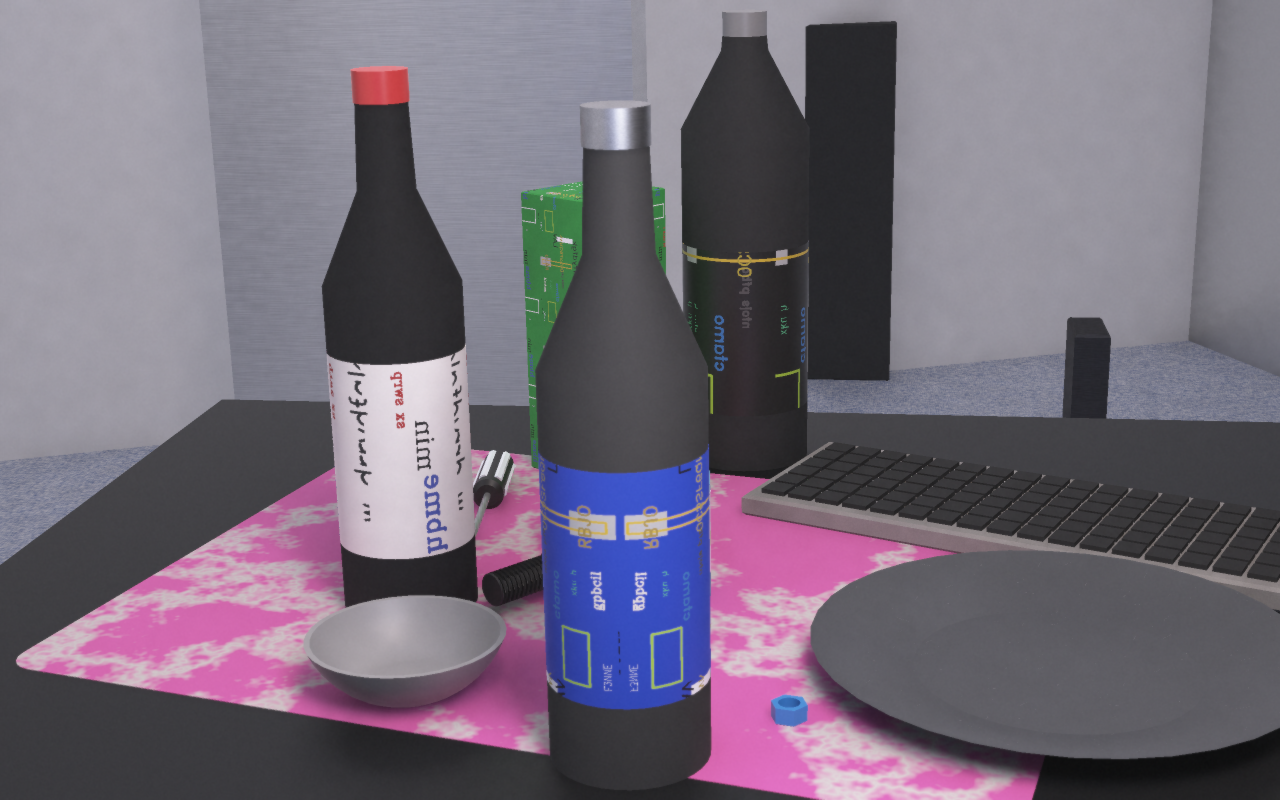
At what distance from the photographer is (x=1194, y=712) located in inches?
32.29

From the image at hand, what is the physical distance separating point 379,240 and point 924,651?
1.173ft

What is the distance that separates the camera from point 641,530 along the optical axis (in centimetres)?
73.6

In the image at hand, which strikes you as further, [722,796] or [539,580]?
[539,580]

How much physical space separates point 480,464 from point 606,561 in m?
0.492

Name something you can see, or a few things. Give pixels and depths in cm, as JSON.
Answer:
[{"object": "bottle", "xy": [624, 489], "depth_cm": 73.0}, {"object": "screwdriver", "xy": [492, 482], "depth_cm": 112.2}]

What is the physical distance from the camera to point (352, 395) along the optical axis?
3.012ft

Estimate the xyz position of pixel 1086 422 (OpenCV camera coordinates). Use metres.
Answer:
(0.336, 0.017, 1.291)

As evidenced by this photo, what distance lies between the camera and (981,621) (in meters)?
0.931

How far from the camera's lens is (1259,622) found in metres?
0.891

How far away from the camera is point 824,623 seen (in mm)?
896

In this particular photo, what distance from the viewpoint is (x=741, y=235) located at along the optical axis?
45.29 inches

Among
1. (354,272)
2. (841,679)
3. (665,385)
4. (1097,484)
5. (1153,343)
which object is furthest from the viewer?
(1153,343)

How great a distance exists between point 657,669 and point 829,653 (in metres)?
0.138

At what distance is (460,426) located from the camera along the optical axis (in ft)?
3.087

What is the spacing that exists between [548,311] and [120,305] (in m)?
2.758

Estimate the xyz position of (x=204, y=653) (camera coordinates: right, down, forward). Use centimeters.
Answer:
(-23.4, 13.6, 92.1)

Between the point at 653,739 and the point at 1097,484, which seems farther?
the point at 1097,484
